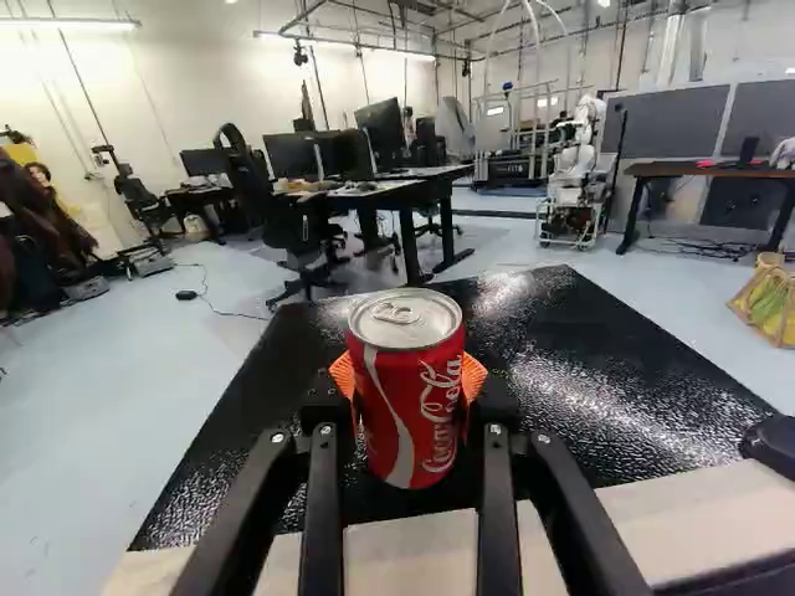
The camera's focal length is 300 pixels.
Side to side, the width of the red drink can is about two inches.
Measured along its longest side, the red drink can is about four inches.
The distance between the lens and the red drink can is five inches.
